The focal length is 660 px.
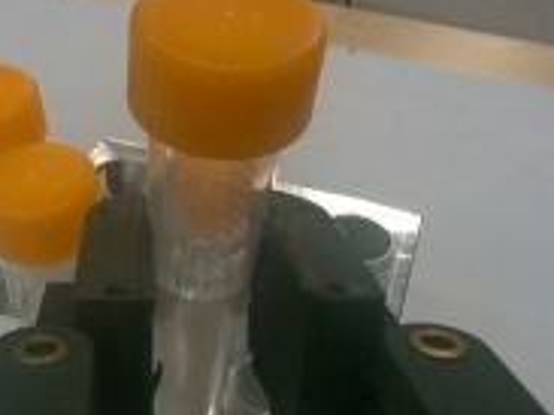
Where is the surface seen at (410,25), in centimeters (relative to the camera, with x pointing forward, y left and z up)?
(51.1, -9.2, 13.0)

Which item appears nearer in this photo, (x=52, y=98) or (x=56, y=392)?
(x=56, y=392)

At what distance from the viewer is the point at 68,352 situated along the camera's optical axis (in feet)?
0.220

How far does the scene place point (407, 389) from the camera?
0.228 ft

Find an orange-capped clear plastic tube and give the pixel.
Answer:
[213,177]

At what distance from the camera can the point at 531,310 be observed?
0.920 ft

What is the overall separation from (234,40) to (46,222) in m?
0.052

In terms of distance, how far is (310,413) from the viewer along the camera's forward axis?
80 millimetres

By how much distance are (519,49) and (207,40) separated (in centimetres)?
47.7

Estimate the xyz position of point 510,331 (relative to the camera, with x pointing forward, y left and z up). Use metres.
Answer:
(0.271, -0.088, -0.048)

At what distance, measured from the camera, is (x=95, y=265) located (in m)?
0.079

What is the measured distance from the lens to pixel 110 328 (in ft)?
0.239

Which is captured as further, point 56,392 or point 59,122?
point 59,122

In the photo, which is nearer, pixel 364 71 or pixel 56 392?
pixel 56 392

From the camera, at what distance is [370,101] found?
0.386m

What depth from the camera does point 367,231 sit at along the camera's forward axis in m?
0.189

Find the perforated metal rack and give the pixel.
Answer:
(361, 234)

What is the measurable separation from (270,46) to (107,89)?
0.320 meters

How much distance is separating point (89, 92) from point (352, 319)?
0.316 meters
